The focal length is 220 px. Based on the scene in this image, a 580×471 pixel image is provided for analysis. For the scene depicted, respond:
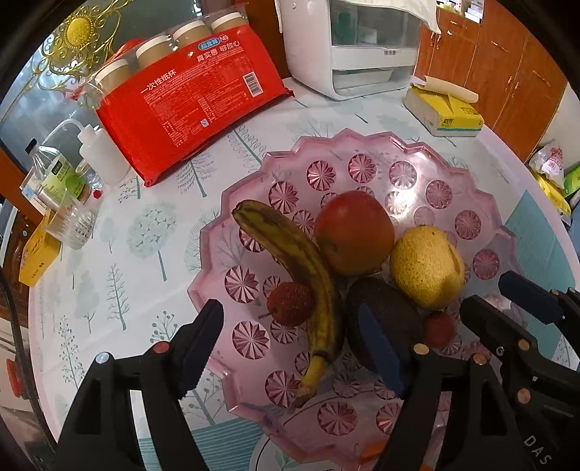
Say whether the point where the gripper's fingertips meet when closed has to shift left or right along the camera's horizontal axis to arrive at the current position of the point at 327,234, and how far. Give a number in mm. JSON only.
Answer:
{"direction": "right", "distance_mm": 30}

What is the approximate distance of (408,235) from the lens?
15.0 cm

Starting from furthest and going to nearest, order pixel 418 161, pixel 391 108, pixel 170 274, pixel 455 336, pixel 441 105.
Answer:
1. pixel 391 108
2. pixel 441 105
3. pixel 170 274
4. pixel 418 161
5. pixel 455 336

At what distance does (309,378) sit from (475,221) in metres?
0.202

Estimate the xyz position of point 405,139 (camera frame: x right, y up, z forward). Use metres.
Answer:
(0.178, 0.162, 0.278)

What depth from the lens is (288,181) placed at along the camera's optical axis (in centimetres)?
19.5

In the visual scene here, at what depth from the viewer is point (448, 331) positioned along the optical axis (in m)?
0.129

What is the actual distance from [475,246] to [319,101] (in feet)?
1.110

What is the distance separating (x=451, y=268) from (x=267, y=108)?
0.369 metres

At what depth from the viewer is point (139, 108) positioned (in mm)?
199

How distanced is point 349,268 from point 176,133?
277mm

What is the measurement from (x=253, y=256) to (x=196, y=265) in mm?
85

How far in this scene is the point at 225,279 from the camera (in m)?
0.157

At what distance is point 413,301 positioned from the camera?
5.67 inches

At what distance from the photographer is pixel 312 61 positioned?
10.83 inches

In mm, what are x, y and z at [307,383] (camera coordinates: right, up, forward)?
(12, -84, 117)

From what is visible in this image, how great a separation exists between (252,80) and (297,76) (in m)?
0.129

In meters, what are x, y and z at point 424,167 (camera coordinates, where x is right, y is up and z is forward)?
(0.136, 0.079, 0.183)

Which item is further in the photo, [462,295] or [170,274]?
[170,274]

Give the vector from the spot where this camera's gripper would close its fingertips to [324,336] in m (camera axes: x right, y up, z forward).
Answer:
(0.025, -0.028, 0.013)

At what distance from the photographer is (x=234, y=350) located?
131 mm

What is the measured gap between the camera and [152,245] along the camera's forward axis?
241 millimetres

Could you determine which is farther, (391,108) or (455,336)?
(391,108)

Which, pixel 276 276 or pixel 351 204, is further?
pixel 276 276

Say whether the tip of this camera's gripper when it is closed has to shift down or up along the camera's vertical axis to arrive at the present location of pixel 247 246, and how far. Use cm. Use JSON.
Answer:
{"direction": "up", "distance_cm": 3.4}

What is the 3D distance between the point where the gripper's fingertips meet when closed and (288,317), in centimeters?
2.6

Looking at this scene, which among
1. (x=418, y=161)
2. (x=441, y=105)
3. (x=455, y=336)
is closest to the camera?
(x=455, y=336)
